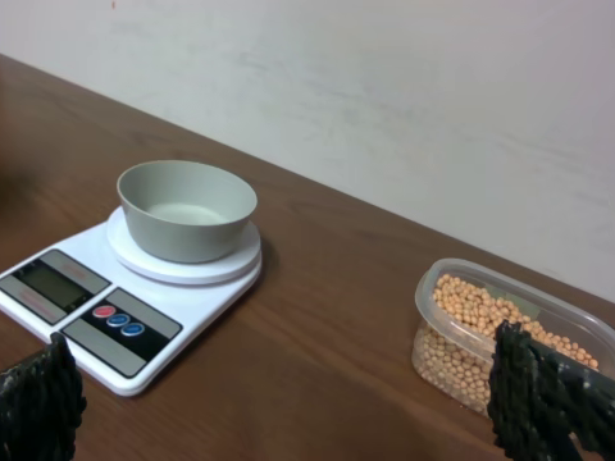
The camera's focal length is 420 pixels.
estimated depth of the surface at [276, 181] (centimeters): 62.7
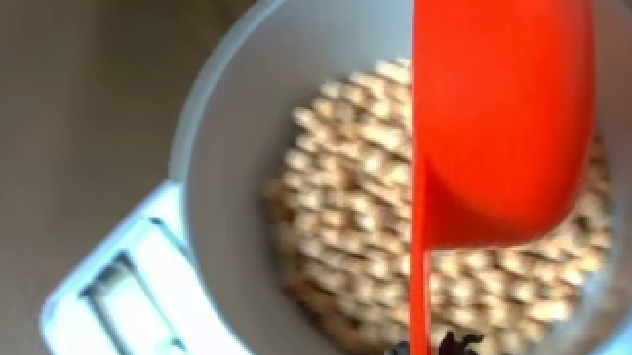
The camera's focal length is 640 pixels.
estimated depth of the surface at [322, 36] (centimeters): 18.4
